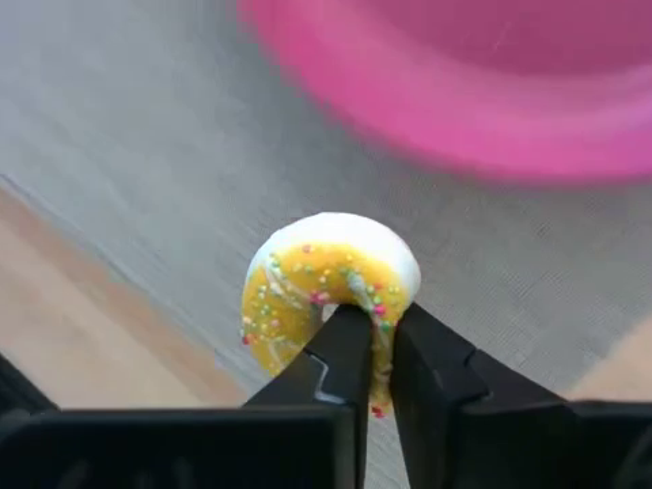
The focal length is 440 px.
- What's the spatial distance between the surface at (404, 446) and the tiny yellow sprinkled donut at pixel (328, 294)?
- 1.4 in
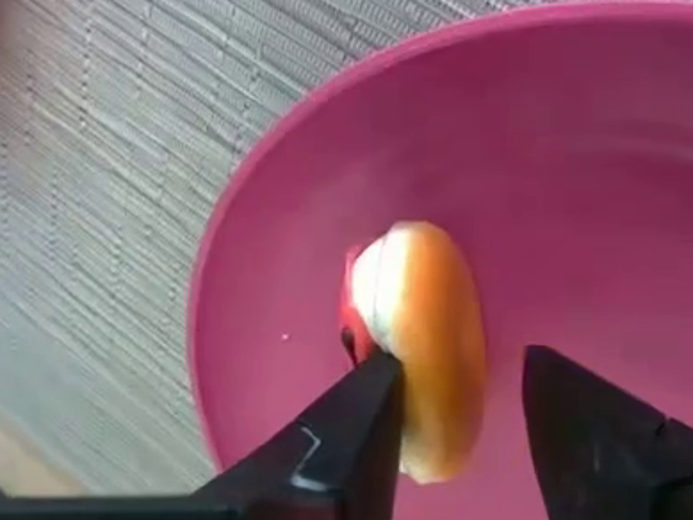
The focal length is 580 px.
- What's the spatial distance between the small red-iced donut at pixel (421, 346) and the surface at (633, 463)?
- 1.6 in
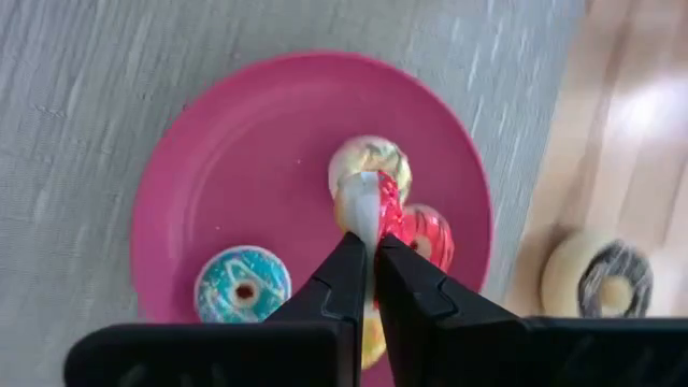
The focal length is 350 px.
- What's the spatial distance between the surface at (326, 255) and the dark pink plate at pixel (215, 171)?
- 3.1 in
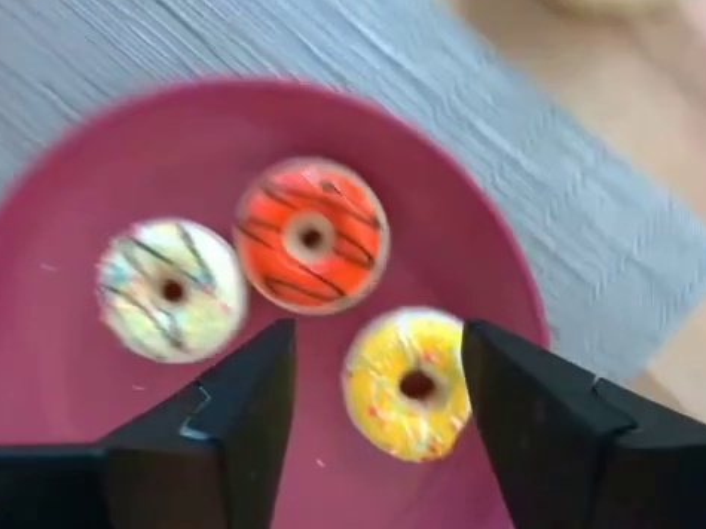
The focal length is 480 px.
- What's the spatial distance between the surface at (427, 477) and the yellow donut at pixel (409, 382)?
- 1.5 in
